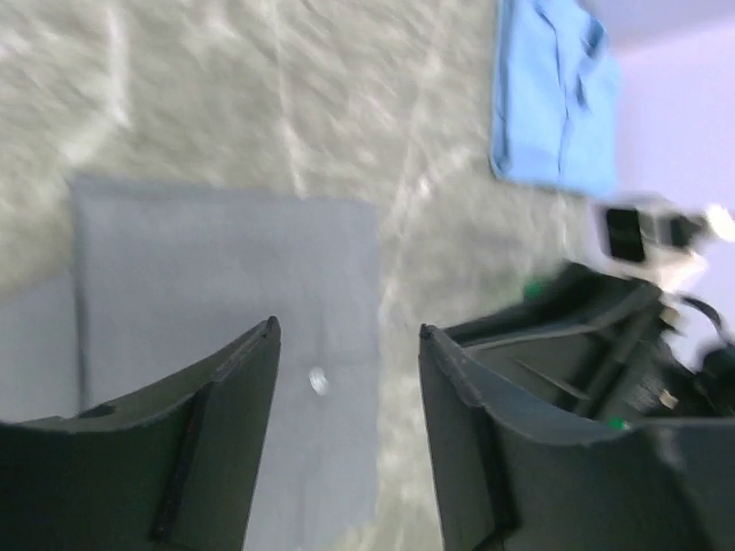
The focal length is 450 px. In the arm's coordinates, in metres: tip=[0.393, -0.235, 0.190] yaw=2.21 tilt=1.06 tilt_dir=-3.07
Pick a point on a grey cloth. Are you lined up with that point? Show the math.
Grey cloth: pixel (182, 266)
Going straight down, the gripper lands at: (165, 294)
Error right in the image ~ 0.010 m
Error up in the image ~ 0.016 m
Image right, in the arm's axes = (cos(yaw), sin(yaw)) = (cos(2.21), sin(2.21)) = (-0.597, 0.803)
Image up, in the arm's axes = (-sin(yaw), cos(yaw)) = (-0.803, -0.597)
Move = error right * image right + error up * image up = 0.010 * (-0.597, 0.803) + 0.016 * (-0.803, -0.597) = (-0.019, -0.002) m
Goal = tip + move = (0.393, -0.235) + (-0.019, -0.002) = (0.374, -0.237) m
Distance to move = sqrt((-0.019)**2 + (-0.002)**2) = 0.019 m
Lined up (within 0.02 m)? 0.019 < 0.02, so yes
